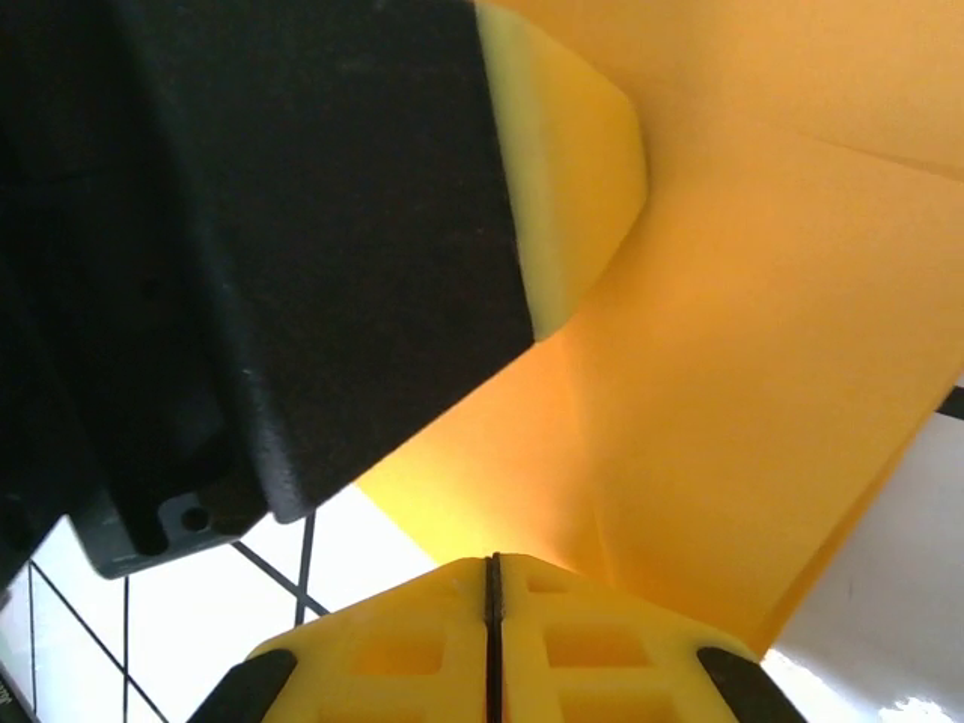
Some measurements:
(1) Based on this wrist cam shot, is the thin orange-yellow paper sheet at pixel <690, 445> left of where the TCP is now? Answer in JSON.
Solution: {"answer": false}
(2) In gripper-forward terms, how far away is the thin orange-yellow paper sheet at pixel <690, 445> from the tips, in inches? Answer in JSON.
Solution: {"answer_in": 0.5}
